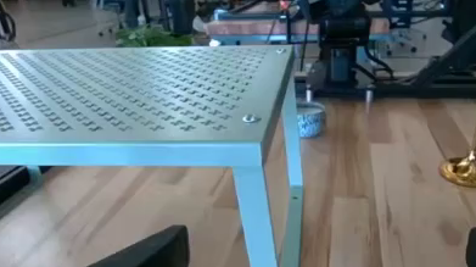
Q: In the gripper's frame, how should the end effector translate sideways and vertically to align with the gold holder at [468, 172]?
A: Right by 18.6 centimeters; down by 8.4 centimeters.
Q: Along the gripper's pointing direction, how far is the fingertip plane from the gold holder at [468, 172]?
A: ~32.8 centimeters.
